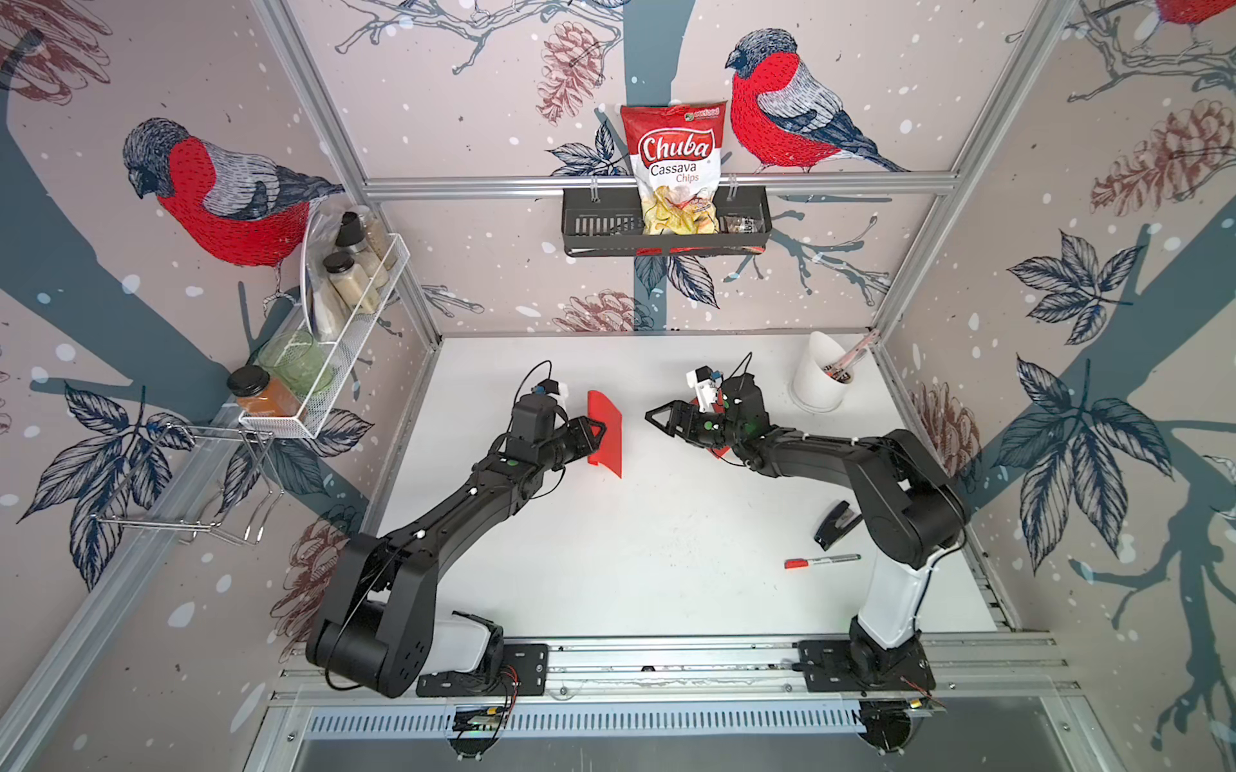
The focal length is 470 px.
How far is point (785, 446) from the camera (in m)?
0.686
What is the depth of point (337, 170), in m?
0.896
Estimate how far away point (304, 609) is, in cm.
80.0
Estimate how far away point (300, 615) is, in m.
0.790
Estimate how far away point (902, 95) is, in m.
0.845
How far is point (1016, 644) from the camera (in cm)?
79.6
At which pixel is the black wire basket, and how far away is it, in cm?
(597, 222), 95.6 cm
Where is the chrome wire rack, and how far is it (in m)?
(199, 478), 0.571 m
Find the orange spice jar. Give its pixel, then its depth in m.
(258, 393), 0.605 m
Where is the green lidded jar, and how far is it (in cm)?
(293, 354), 72.6 cm
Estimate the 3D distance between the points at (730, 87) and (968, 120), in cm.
47.0
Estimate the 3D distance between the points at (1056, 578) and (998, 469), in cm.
19.5
